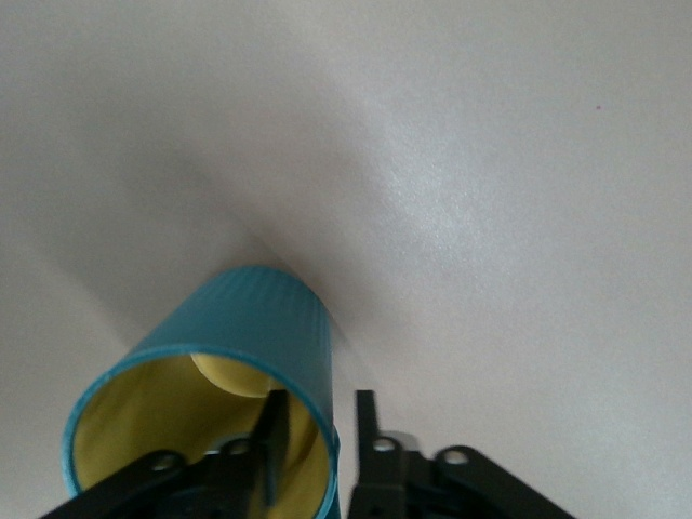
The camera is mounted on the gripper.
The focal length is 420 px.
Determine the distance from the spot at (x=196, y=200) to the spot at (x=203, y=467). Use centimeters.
Just about 12.2 cm.
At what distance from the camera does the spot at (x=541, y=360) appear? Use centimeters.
22.1 cm or so.
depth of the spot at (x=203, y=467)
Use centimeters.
Maybe 11.6 cm.
